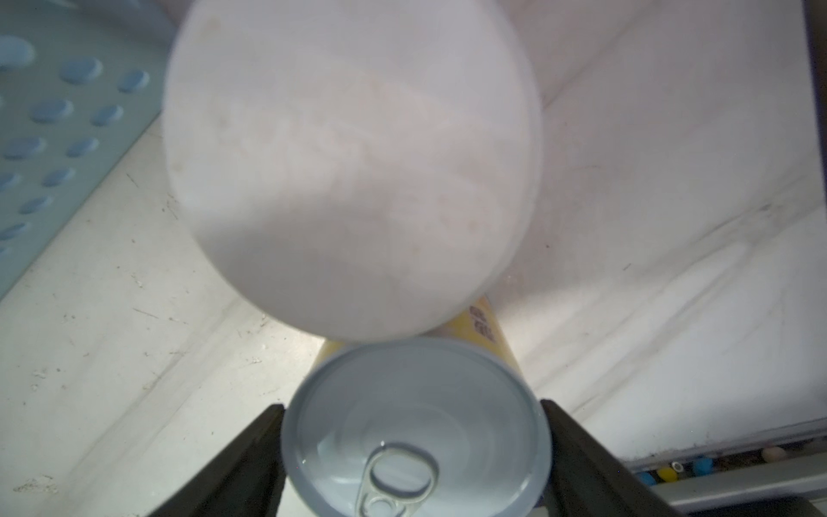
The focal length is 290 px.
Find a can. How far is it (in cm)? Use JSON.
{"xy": [415, 428], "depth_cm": 8.1}
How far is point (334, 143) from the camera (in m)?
0.048
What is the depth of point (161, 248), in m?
0.133
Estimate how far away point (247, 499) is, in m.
0.076
